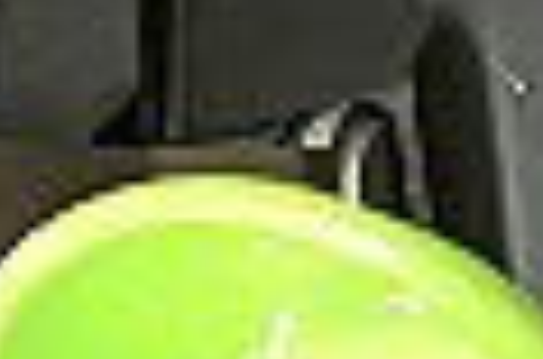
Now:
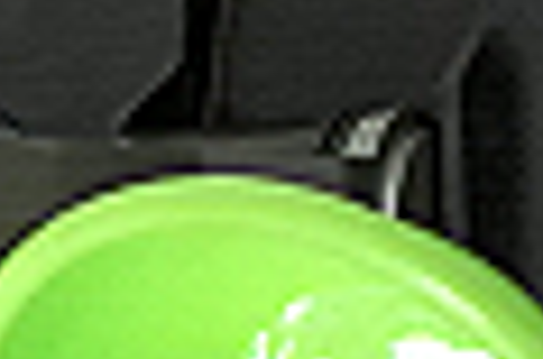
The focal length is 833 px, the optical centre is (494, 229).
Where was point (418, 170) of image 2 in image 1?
[376, 158]
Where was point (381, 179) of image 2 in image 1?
[341, 168]
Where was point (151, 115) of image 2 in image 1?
[113, 138]
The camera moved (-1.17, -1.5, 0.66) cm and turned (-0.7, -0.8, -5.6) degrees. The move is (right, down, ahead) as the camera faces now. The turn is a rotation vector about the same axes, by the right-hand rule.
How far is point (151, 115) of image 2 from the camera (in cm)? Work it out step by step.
In image 1: (113, 138)
Lens distortion: small
Without the rotation = (113, 138) rotated by (0.7, 0.8, 5.6) degrees = (137, 92)
Parallax in y = 92 - 115 = -23 px
Pixels from centre = 92 - 229 = -137 px
Depth = (focal length * move down - pixels from centre * move ahead) / parallax = (833 * (-1.5) - (-137) * 0.66) / (-23) = (-1249.5 - (-90.42)) / (-23) = -1159.08 / (-23) = 50.4 cm
